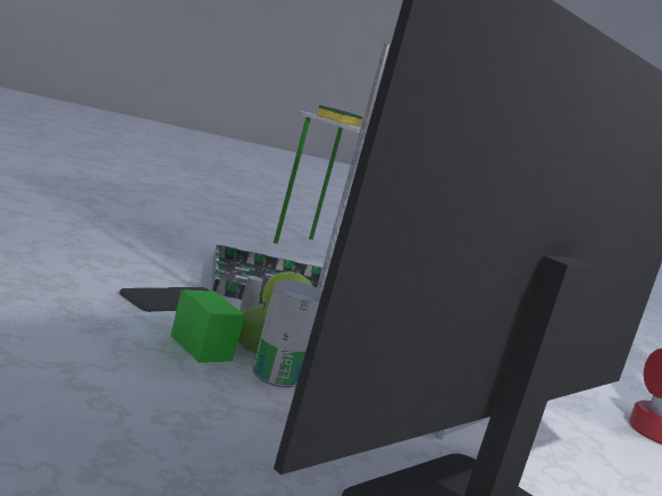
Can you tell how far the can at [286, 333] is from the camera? Roughly 901 mm from the viewpoint.
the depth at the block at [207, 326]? Close to 920 mm.
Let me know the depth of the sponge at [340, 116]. I'd say 1615 mm.
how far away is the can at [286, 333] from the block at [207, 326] Roughly 101 mm in a straight line.
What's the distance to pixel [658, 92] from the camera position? It's 697 mm away.
